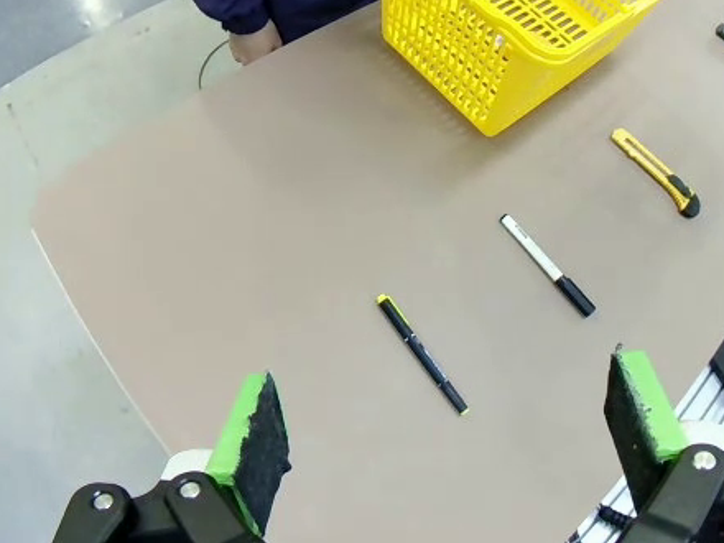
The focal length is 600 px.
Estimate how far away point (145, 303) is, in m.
0.508
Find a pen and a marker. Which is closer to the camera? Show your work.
Pen: at (423, 354), depth ≈ 52.7 cm
Marker: at (550, 264), depth ≈ 59.8 cm
Compare the depths: 52.7 < 59.8
Answer: pen
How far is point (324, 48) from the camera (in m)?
0.689
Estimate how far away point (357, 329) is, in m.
0.535
